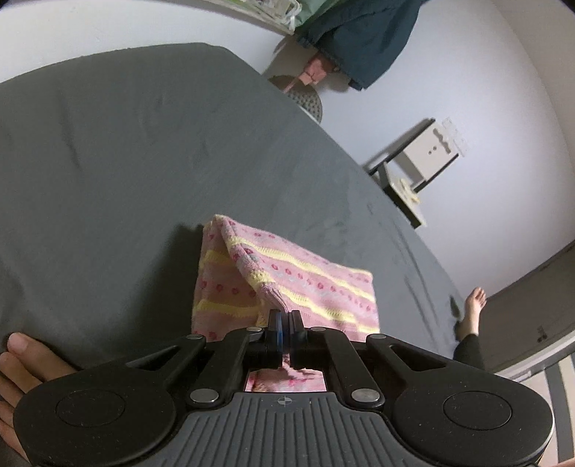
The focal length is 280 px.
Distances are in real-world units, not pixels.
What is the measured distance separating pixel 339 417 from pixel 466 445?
0.031 meters

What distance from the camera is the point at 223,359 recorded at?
77 millimetres

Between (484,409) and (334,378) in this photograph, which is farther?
(334,378)

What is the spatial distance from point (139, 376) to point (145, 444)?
0.026 m

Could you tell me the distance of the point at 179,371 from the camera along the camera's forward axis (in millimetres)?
68

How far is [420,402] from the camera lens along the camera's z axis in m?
0.053

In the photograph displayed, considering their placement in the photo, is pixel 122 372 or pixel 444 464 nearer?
pixel 444 464

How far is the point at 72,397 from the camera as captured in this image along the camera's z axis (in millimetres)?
46

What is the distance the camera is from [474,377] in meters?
0.060

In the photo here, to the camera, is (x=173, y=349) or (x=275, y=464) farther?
(x=173, y=349)

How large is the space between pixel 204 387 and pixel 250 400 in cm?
1.3

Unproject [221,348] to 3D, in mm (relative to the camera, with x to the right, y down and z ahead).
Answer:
(-22, 38, 84)

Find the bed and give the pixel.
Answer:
(120,172)

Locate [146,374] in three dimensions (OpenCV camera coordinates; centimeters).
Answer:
(-4.0, 3.9, 6.3)

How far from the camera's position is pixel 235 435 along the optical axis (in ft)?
0.151

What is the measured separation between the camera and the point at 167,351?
0.079 m

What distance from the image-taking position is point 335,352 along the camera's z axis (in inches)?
3.27
